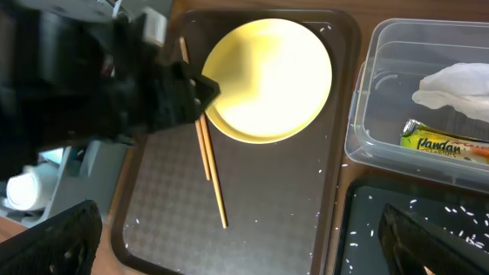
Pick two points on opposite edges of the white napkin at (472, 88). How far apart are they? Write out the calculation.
True span ≈ 5.6 cm
Opposite edges: (465, 114), (481, 62)
Span in pixels = √((481 - 465)² + (114 - 62)²) = 54 px
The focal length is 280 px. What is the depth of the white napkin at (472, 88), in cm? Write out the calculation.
Distance = focal length · true span / span in pixels = 280 · 5.6 / 54 = 29.0 cm
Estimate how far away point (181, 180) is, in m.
0.41
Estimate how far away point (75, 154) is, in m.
0.39
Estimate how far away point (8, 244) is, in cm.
6.8
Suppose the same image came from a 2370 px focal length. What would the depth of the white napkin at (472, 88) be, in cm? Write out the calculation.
Distance = focal length · true span / span in pixels = 2370 · 5.6 / 54 = 245.8 cm
